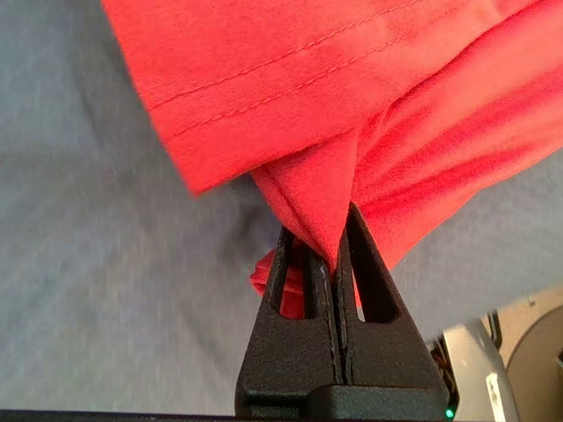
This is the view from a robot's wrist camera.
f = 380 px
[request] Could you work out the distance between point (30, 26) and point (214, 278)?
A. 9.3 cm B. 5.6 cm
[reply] A.
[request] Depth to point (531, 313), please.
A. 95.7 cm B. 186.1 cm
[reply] A.
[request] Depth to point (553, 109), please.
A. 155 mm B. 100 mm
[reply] A.
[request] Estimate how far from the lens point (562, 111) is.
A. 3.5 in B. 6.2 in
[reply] B.
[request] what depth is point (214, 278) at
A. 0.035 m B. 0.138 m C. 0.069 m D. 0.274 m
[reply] B.
